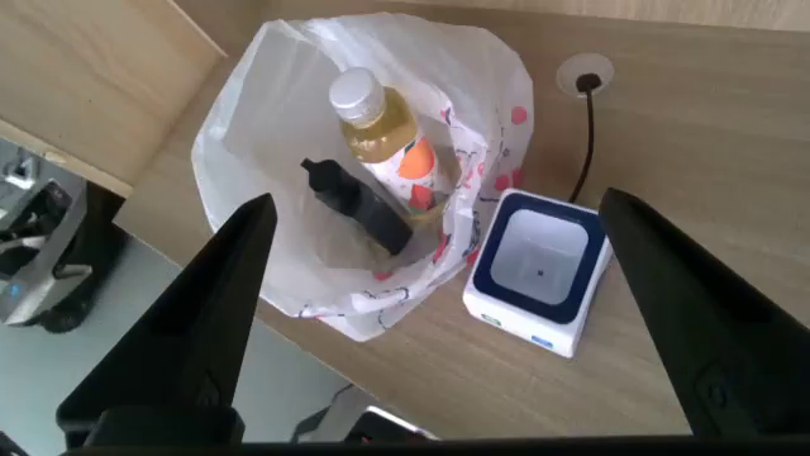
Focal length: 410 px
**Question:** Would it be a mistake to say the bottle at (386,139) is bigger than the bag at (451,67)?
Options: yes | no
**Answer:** yes

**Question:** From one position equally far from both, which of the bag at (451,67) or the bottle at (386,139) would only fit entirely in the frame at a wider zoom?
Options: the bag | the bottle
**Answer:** the bag

